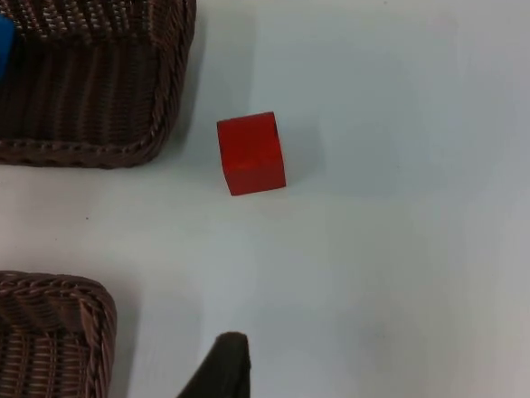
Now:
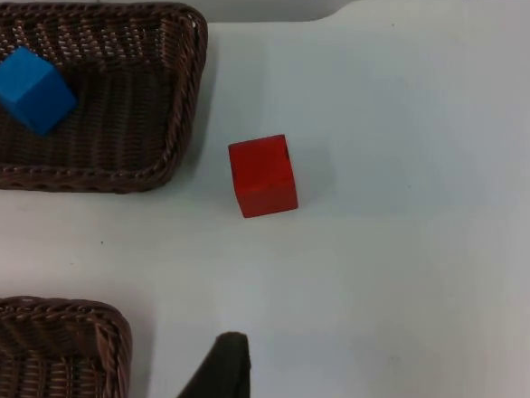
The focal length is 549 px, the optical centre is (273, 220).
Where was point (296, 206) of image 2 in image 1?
[284, 185]
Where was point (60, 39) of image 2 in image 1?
[44, 11]
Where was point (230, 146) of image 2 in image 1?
[218, 123]
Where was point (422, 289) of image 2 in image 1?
[408, 269]
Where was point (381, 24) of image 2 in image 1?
[372, 2]
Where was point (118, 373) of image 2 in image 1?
[102, 348]
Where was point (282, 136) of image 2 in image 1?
[271, 113]
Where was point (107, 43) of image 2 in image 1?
[93, 16]
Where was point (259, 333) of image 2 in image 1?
[245, 310]
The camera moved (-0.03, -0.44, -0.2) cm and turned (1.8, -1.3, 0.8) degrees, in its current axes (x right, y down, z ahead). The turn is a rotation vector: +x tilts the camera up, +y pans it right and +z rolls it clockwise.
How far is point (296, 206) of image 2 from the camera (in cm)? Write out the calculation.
In image 1: (284, 185)
Lens distortion: small
With the camera's turn undone = (284, 185) rotated by (-1.8, 1.3, -0.8) degrees = (296, 202)
Parallax in y = 202 - 206 = -4 px, too small to triangulate
Depth ≈ 48.3 cm
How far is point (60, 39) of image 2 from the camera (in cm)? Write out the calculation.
In image 1: (44, 11)
Lens distortion: small
With the camera's turn undone = (44, 11) rotated by (-1.8, 1.3, -0.8) degrees = (58, 35)
Parallax in y = 35 - 39 = -4 px, too small to triangulate
Depth ≈ 54.6 cm
